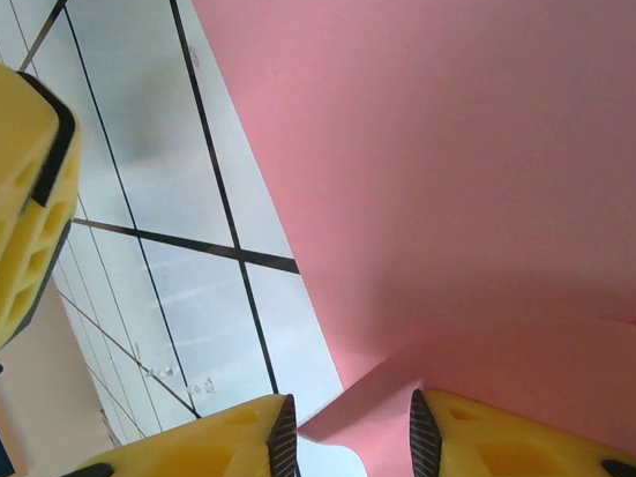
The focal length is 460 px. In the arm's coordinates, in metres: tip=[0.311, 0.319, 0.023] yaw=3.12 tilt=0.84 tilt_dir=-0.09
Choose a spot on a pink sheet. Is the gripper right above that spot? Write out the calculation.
Pink sheet: at (481, 139)
Spot straight below the gripper: (388, 392)
Offset right in the picture ≈ 0.017 m
Offset up in the picture ≈ 0.055 m
Picture right, in the arm's axes = (cos(yaw), sin(yaw)) = (cos(3.12), sin(3.12)) = (-1.000, 0.022)
Picture up, in the arm's axes = (-sin(yaw), cos(yaw)) = (-0.022, -1.000)
Move = offset right * picture right + offset up * picture up = 0.017 * (-1.000, 0.022) + 0.055 * (-0.022, -1.000) = (-0.018, -0.055) m
Target = tip + move = (0.311, 0.319) + (-0.018, -0.055) = (0.293, 0.264) m
Distance to move = sqrt((-0.018)^2 + (-0.055)^2) = 0.058 m
Lined up (within 0.02 m)? 0.058 >= 0.02, so no
